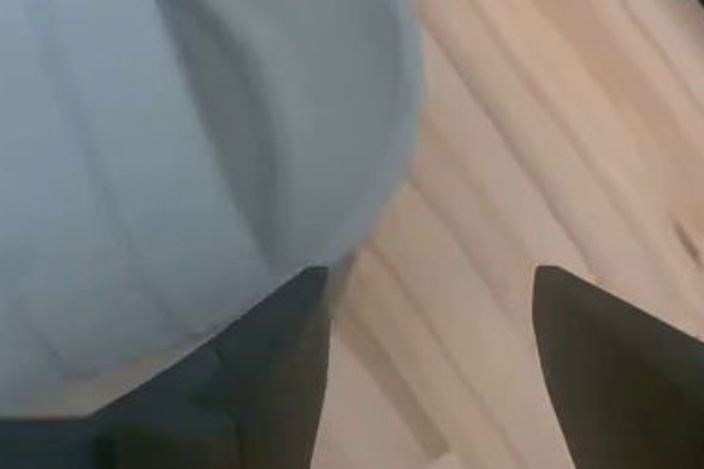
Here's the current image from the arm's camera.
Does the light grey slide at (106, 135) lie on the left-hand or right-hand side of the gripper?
Left, no doubt.

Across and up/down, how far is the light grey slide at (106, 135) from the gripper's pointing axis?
It's 6.7 centimetres left and 2.2 centimetres up in the gripper's frame.

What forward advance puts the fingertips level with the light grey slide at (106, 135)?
Roughly 2.2 centimetres ahead of the tips.

